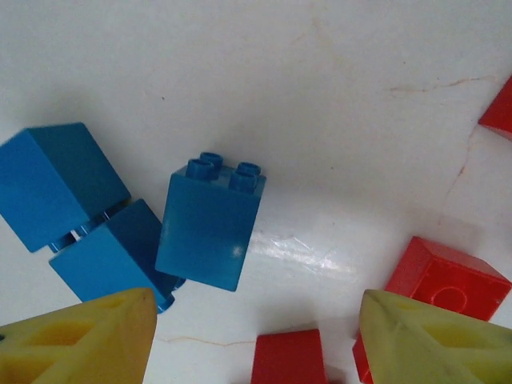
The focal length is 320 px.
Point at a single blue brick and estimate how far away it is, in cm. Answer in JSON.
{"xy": [210, 229], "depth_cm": 11.1}
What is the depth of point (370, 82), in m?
0.121
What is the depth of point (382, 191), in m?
0.132
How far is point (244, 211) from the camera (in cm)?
10.8
